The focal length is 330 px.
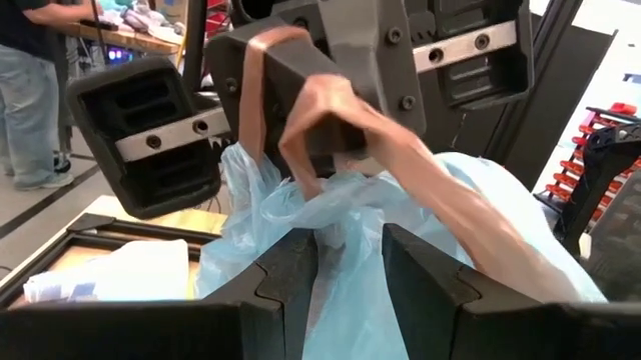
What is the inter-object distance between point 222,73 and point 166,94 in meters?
0.04

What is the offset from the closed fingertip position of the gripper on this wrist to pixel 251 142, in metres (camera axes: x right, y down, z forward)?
(-0.035, -0.033, 0.006)

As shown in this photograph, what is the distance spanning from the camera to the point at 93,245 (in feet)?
1.95

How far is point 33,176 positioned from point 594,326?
103.00 inches

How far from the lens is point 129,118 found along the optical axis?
5.18 inches

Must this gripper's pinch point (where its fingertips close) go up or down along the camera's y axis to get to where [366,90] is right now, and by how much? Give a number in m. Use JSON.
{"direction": "up", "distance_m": 0.047}

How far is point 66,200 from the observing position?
1.95m

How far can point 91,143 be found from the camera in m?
0.13

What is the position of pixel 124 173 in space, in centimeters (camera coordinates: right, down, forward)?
(-8.3, -0.4, 13.5)

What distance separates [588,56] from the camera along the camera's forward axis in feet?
7.79

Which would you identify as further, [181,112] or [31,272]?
[31,272]

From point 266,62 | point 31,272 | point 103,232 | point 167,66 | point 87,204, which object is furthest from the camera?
point 87,204

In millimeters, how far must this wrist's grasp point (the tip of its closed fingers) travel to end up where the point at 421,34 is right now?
89

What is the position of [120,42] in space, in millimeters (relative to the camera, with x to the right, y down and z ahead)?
(-1228, -854, 1949)

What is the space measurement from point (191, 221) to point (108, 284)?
0.828 feet

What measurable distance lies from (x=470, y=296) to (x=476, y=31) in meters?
0.12

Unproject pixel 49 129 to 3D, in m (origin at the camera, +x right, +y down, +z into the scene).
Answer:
(-1.602, -0.314, 1.880)

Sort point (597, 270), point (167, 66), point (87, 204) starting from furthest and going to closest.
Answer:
point (87, 204) → point (597, 270) → point (167, 66)

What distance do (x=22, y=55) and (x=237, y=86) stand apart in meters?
2.19

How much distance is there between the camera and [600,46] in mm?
2339

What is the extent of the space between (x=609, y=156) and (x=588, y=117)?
3505 mm

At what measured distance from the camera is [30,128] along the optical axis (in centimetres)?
180.1

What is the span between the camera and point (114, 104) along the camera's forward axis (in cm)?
12.8

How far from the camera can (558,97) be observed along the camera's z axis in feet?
8.27

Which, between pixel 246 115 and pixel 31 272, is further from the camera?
pixel 31 272

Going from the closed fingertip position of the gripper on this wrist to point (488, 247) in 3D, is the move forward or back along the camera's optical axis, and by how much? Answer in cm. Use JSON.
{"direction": "back", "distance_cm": 3.6}

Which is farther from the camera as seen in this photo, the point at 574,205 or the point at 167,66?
the point at 574,205
